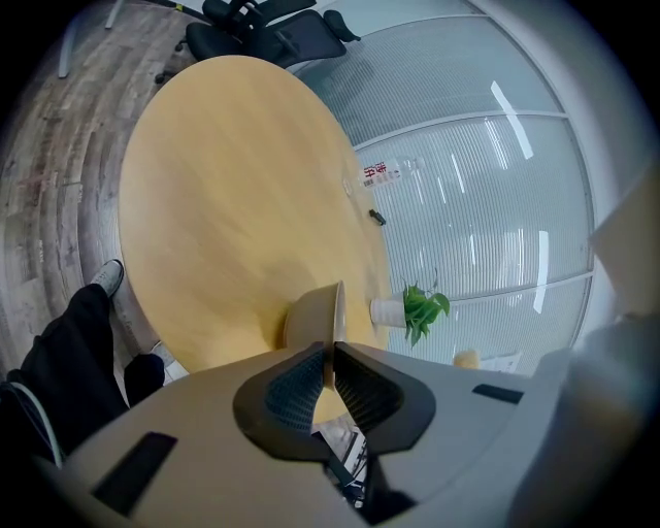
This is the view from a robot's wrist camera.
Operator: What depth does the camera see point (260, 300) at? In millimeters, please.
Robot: I'd say 148 millimeters.
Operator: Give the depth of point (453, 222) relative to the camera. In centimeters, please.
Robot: Looks like 74.6 centimeters.
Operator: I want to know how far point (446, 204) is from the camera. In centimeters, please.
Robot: Depth: 74.5 centimeters.
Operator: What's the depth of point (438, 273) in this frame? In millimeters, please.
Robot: Maybe 837 millimeters.
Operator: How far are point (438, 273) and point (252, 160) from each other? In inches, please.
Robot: It comes to 40.8 inches.
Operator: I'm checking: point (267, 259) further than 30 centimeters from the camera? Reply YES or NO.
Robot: NO
